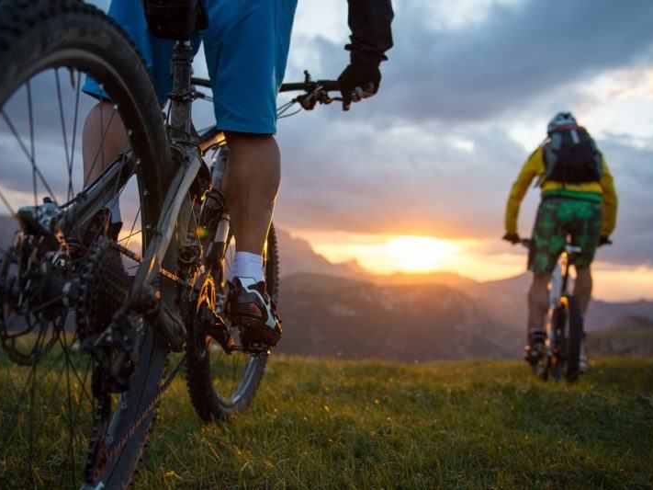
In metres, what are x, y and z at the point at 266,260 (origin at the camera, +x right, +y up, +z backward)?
(-0.40, -0.10, -3.37)

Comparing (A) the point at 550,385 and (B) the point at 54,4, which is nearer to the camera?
(B) the point at 54,4

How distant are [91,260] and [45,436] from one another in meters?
1.47

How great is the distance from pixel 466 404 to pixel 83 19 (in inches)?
136

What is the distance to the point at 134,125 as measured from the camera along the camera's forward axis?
5.87ft

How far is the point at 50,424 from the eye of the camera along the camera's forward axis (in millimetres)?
2589

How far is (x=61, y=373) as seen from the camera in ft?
5.62

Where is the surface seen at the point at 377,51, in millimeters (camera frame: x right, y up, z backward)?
(254, 981, -2583)

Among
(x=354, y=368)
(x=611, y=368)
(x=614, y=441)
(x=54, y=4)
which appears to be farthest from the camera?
(x=611, y=368)

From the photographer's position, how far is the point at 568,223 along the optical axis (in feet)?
18.6

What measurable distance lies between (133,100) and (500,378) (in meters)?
4.51

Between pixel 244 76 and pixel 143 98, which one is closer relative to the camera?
pixel 143 98

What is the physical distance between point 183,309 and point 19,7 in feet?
4.24

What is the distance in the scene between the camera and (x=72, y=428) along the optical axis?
78.9 inches

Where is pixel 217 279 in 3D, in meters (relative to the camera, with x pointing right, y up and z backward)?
(-0.55, -0.17, -2.53)

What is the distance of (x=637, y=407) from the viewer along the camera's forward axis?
372 cm

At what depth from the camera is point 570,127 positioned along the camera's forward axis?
5904 millimetres

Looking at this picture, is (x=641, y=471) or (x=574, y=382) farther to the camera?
(x=574, y=382)

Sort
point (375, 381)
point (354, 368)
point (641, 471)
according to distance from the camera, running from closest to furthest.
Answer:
point (641, 471)
point (375, 381)
point (354, 368)

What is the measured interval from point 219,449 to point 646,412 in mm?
2992

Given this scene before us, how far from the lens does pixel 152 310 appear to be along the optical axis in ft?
5.45

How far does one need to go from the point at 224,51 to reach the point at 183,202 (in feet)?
2.15

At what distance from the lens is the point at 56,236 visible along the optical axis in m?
1.41
